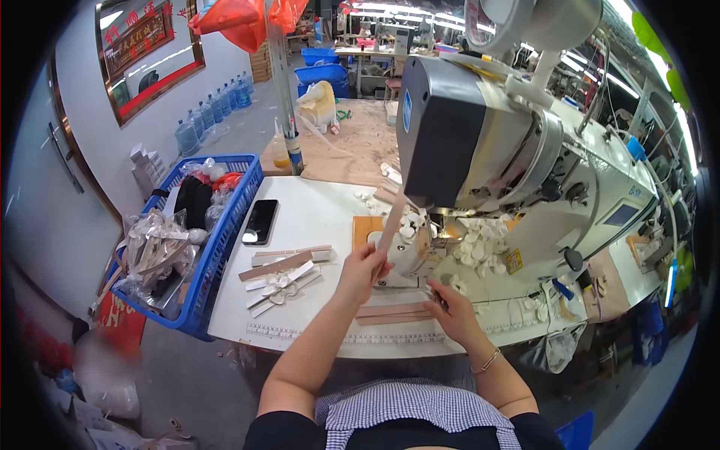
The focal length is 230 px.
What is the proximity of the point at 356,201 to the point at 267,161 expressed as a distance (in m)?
0.408

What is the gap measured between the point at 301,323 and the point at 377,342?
0.160 metres

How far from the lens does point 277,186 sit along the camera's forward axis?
2.258ft

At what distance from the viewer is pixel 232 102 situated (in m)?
2.791

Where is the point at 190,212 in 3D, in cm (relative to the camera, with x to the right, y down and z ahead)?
(-49.1, -4.3, 54.4)

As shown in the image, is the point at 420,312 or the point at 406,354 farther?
the point at 420,312

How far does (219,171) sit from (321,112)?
1.568 ft

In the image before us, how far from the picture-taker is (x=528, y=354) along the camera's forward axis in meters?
0.445

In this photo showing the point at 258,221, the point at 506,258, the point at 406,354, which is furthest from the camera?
the point at 258,221

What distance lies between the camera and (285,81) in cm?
51.9

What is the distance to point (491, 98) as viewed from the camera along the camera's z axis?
0.138 m

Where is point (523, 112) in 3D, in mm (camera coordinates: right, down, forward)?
(135, -94, 135)

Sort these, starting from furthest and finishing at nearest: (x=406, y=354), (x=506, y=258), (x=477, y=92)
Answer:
1. (x=506, y=258)
2. (x=406, y=354)
3. (x=477, y=92)

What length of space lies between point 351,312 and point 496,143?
31.3 cm

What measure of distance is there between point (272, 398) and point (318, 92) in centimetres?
98.3

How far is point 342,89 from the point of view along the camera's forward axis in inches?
94.63

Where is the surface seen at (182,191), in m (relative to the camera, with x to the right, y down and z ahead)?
(-0.539, -0.109, 0.547)

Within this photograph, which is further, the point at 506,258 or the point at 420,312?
the point at 506,258

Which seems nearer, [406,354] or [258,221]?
[406,354]

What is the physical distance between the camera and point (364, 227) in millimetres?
554

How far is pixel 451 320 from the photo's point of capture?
1.107ft

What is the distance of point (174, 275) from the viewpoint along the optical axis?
0.460 m

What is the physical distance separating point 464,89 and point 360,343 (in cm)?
43.5
